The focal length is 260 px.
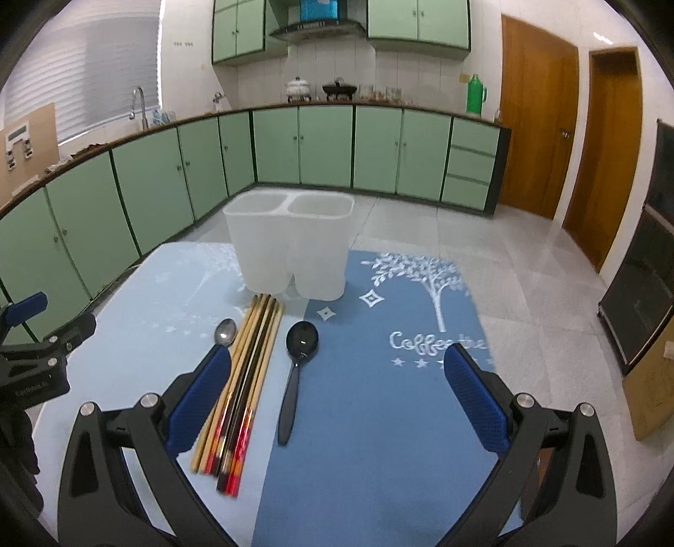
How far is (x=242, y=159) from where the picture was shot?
1.954m

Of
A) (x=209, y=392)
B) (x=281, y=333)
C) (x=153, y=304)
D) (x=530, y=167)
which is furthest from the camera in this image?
(x=530, y=167)

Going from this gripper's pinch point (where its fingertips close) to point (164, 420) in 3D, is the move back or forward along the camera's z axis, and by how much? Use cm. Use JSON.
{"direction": "back", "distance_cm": 7.2}

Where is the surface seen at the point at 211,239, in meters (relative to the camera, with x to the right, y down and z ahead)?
(-0.803, -0.226, 1.484)

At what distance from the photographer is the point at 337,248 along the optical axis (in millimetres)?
286

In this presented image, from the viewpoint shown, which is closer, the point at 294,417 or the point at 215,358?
the point at 215,358

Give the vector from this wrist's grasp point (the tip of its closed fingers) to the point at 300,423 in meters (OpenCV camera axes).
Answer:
(-0.035, 0.098, 0.075)

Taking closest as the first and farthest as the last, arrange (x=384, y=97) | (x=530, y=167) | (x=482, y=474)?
(x=482, y=474), (x=384, y=97), (x=530, y=167)

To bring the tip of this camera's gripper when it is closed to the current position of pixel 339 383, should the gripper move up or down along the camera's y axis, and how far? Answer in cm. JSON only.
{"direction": "down", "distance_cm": 7.1}

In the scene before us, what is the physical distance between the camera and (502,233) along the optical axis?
162.4 centimetres

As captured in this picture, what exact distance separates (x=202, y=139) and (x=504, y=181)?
2630 mm

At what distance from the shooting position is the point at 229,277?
1.210 ft

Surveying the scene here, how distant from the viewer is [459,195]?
5.864 ft

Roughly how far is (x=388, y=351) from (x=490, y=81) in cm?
254.5

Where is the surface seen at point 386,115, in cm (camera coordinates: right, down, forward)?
(34.8, -116.3, 160.9)

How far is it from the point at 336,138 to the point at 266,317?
1895 mm

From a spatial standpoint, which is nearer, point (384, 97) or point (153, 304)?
point (153, 304)

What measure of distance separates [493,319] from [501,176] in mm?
1241

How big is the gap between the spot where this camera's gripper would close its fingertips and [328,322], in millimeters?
176

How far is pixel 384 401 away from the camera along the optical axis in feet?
0.732

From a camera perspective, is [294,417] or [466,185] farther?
[466,185]

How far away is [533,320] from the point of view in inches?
37.48

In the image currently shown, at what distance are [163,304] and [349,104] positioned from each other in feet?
6.214

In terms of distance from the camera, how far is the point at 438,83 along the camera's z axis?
5.588ft

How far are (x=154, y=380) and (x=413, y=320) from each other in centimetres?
31.9

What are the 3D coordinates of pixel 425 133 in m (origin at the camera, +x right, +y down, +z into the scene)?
(0.632, -1.025, 1.595)

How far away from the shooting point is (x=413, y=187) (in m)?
1.886
